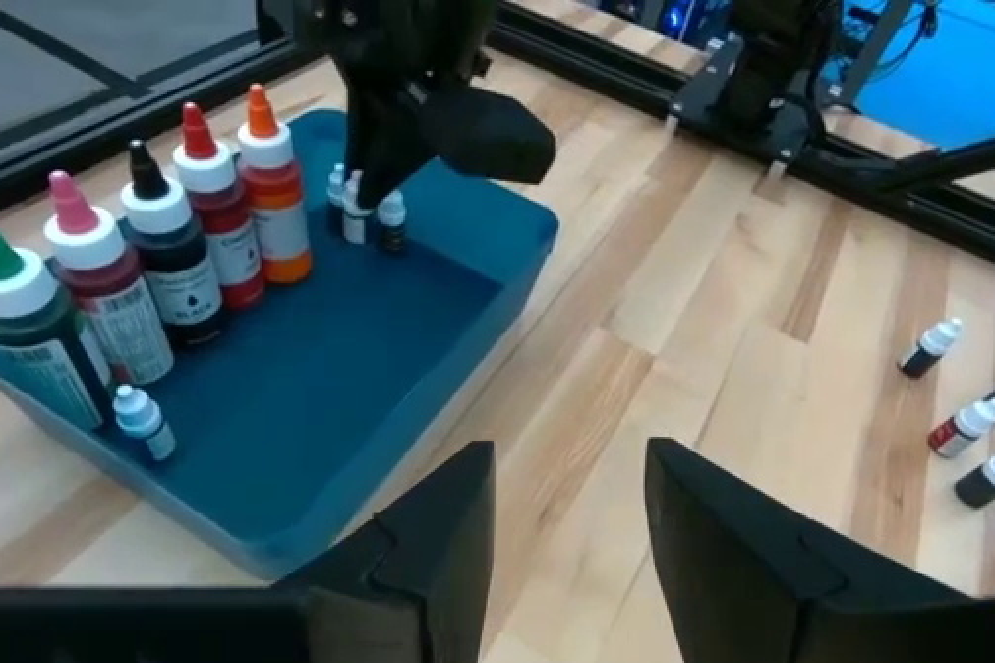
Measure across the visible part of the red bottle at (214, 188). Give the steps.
Real span ≈ 11.5 cm
Edges: (184, 106), (255, 302)
Apparent span = √((255 − 184)² + (302 − 106)²) = 208 px
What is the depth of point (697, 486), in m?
0.084
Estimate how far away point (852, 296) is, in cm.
49.1
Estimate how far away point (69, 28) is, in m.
2.208
